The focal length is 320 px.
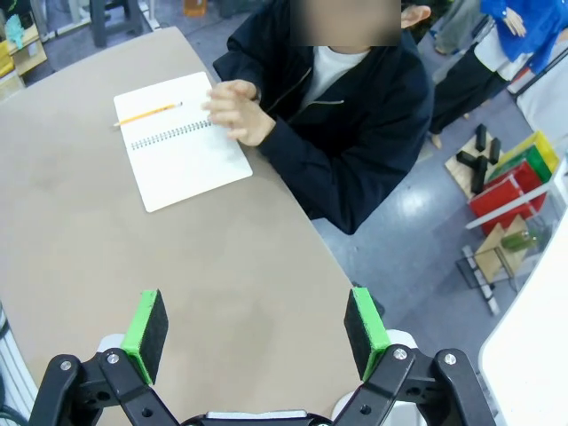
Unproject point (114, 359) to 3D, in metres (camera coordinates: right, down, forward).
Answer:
(-0.053, 0.044, 0.085)

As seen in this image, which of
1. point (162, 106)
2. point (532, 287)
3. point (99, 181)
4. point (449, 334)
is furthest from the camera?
point (449, 334)

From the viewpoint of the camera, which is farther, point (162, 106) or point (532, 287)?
point (532, 287)

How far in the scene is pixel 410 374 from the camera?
0.285ft

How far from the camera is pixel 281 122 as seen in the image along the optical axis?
0.559 meters

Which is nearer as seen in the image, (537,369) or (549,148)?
(537,369)

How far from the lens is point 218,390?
46.9 centimetres

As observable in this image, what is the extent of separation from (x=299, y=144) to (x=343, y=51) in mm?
196

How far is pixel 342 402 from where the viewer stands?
1.626ft

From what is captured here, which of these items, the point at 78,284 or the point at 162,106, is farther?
the point at 162,106

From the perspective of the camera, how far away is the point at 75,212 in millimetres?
500

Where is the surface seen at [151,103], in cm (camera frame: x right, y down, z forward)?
(-27.6, -24.4, 60.2)

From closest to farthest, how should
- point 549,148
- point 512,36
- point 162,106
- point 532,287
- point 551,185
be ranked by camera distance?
point 162,106, point 532,287, point 512,36, point 551,185, point 549,148

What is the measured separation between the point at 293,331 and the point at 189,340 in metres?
0.175

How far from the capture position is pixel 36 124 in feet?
1.719

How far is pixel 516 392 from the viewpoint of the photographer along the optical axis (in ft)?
1.975

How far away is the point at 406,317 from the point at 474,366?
61.6cm

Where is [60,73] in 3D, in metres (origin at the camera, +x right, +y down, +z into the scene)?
(-0.527, -0.349, 0.574)

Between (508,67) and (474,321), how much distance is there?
1.447 meters

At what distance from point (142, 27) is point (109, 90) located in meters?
1.537

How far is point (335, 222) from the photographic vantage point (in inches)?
24.76

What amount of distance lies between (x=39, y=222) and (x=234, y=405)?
475 millimetres

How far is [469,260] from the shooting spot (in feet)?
5.766
